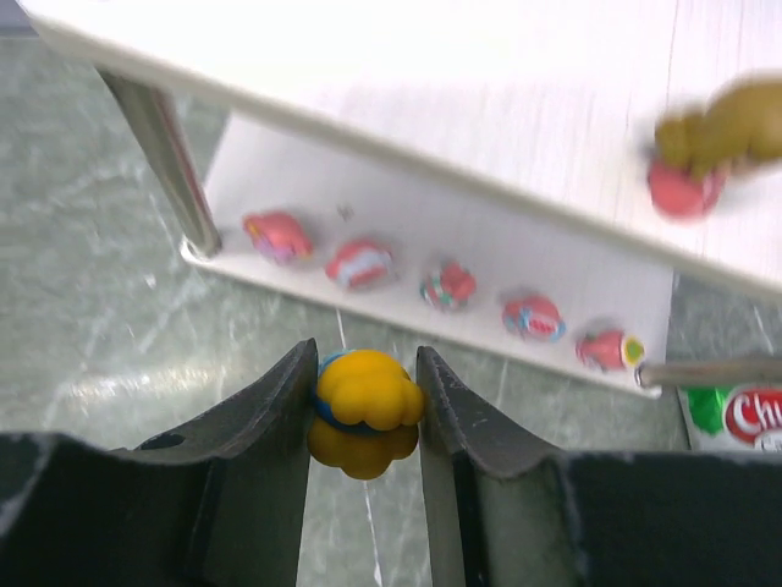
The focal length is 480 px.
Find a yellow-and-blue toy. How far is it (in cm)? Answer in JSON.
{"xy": [368, 400], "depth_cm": 11.8}
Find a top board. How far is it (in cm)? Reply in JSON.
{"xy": [528, 103], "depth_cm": 18.6}
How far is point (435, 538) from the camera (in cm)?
9.3
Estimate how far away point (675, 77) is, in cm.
20.8
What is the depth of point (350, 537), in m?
0.466
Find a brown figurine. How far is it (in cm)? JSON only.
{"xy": [726, 140], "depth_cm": 15.8}
